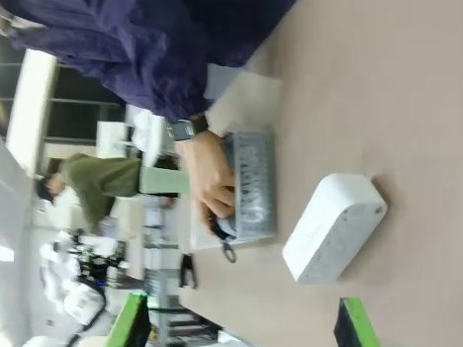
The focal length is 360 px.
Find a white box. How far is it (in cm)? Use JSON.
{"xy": [346, 208], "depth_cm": 33.1}
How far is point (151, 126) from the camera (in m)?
2.04
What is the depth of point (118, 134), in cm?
465.5
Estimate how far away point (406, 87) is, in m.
0.33
